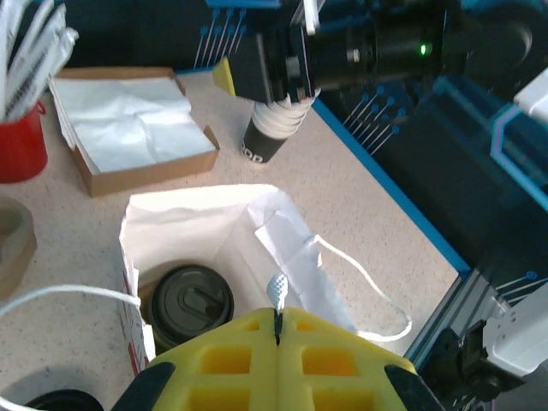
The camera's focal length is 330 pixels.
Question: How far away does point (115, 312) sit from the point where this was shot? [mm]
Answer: 419 mm

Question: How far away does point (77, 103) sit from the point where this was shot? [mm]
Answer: 514 mm

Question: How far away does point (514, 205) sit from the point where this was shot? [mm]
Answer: 676 mm

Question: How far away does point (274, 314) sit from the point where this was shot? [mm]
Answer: 84 mm

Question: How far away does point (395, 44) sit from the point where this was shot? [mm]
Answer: 274 mm

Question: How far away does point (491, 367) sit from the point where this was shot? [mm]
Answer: 452 mm

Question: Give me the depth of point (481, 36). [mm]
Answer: 237 mm

